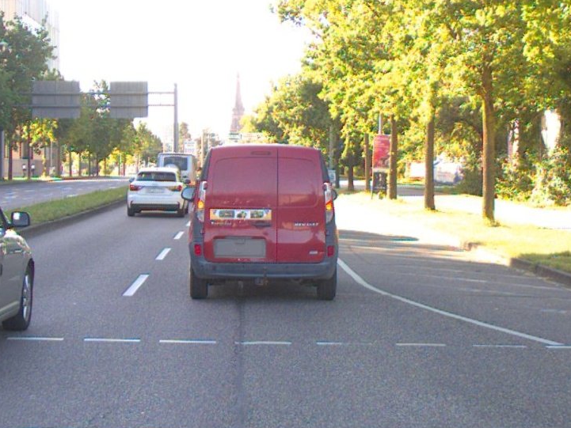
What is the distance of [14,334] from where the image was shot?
11.3 m

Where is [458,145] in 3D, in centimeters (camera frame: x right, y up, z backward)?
(979, 367, -7247)

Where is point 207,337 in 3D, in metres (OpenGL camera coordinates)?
(-0.73, -1.09, -11.94)

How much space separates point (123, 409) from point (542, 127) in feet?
157

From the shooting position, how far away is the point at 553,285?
18131 mm

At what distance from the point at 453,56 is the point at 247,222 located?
627 inches

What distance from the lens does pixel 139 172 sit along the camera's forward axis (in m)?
38.0

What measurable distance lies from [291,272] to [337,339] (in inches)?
97.5

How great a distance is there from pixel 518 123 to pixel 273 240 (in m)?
43.6

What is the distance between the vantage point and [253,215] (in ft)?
46.8

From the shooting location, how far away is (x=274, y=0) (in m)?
51.7

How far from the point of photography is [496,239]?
26899 mm

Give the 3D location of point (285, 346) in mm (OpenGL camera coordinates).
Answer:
(-1, -1117, -11329)

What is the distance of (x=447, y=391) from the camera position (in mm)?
9313

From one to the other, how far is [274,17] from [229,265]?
3915 cm

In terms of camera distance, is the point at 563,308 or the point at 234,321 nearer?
the point at 234,321

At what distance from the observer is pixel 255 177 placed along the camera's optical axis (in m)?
14.3

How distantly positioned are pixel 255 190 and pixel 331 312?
1538mm

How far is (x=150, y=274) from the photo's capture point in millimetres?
18534

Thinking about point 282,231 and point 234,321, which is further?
point 282,231
